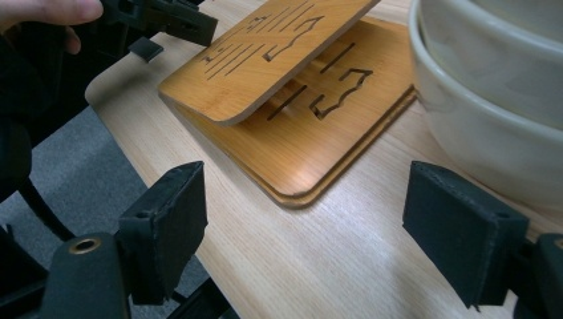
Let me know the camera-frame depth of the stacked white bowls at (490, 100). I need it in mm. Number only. 77
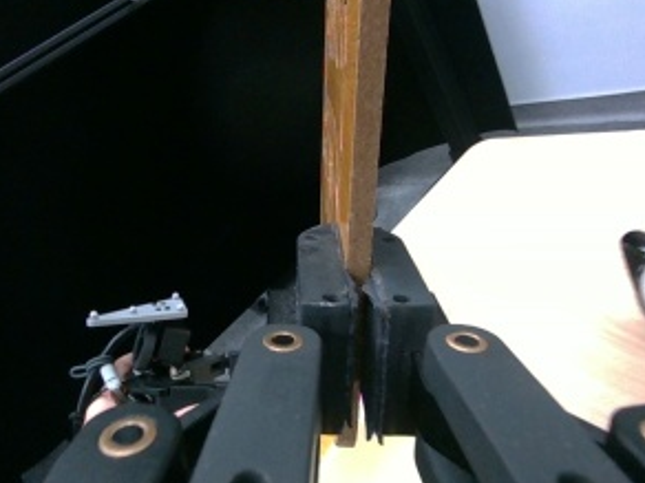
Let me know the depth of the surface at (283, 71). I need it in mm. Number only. 1409
